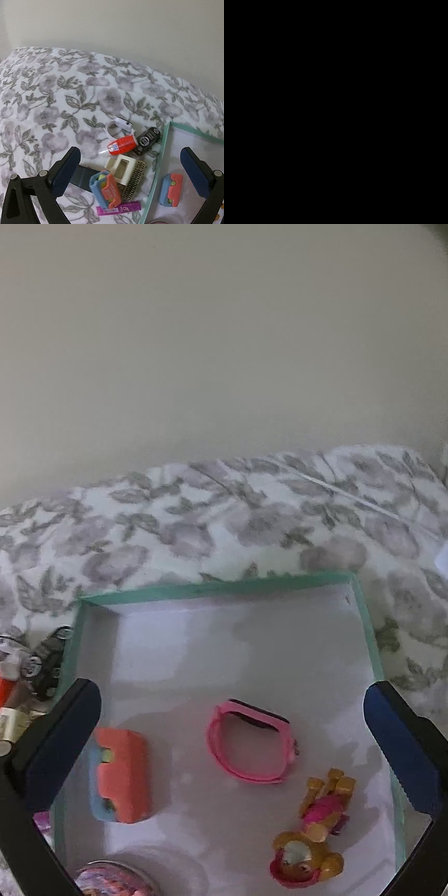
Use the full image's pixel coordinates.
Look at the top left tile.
### Check whether the black toy car at [147, 141] measures more than 2 centimetres from side to side. Format: JSON
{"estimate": true}

### Work out which of the purple strip at [119, 210] and the shallow green-rimmed box at [166, 136] is closer to the camera. Format: JSON
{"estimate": "purple strip"}

### Which of these two is further from the camera: the black toy car at [147, 141], the dark blue flat block at [83, 177]? Format: JSON
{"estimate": "black toy car"}

### camera to the gold patterned bar at [135, 179] distance pls
[cm] Format: JSON
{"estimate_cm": 19.7}

### Roughly how far is the bed at [51, 97] from the gold patterned bar at [135, 179] in the actual scene? [cm] Format: JSON
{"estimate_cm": 28.1}

